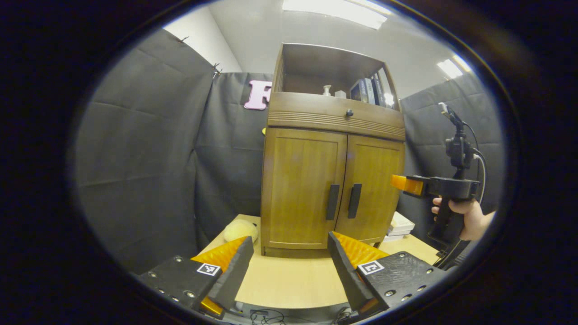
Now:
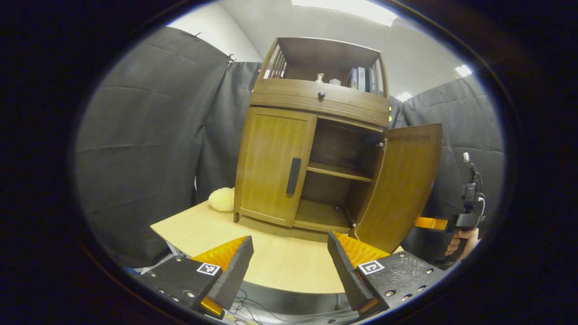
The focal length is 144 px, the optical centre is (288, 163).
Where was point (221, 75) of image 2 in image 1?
[207, 88]
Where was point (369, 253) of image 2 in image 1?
on the gripper
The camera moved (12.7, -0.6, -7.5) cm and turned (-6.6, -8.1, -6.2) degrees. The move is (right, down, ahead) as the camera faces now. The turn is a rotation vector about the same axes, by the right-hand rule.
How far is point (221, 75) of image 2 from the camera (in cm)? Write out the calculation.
In image 1: (207, 88)
Lens distortion: too large to triangulate
Depth by eye ~ 100.5 cm
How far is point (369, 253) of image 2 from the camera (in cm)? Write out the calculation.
In image 1: it moves with the camera, so can't triangulate
Depth by eye ~ 8.5 cm
